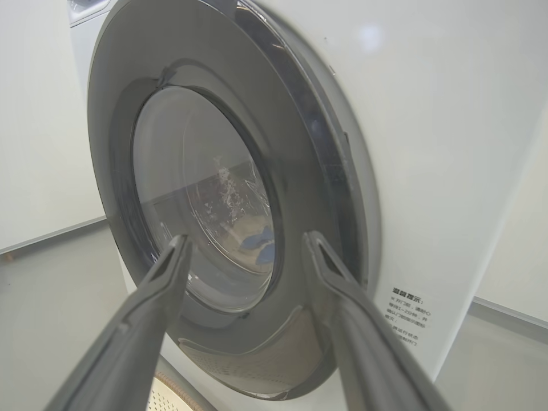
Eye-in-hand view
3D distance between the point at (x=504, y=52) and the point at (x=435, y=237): 113 millimeters
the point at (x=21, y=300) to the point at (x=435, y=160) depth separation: 623 millimeters
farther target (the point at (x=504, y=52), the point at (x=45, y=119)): The point at (x=45, y=119)
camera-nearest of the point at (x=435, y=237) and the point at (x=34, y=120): The point at (x=435, y=237)
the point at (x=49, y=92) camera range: 953 millimeters
